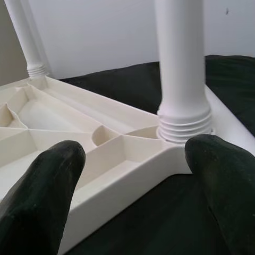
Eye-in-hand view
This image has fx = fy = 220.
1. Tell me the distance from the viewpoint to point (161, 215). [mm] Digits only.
158
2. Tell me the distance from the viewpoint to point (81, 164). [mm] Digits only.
98
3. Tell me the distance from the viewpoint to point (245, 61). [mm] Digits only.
439
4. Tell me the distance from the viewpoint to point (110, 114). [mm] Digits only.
290
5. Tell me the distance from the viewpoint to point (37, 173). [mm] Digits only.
66
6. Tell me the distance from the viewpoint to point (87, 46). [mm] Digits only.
544
